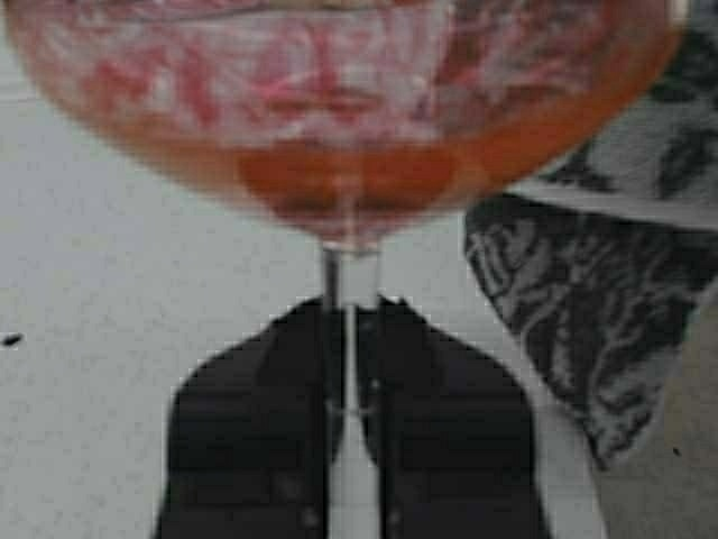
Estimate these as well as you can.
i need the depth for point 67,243 0.401 m
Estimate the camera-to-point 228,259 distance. 0.392 m
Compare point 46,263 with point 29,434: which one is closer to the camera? Point 29,434
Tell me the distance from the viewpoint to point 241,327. 0.336 m
